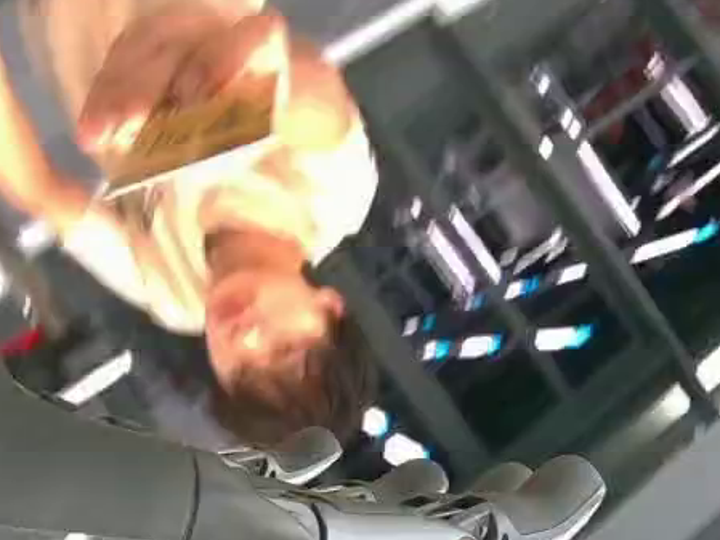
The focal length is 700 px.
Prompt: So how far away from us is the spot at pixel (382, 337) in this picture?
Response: 11.3 ft

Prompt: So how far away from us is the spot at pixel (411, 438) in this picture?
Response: 11.3 ft

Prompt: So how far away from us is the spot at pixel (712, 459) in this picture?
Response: 11.1 ft

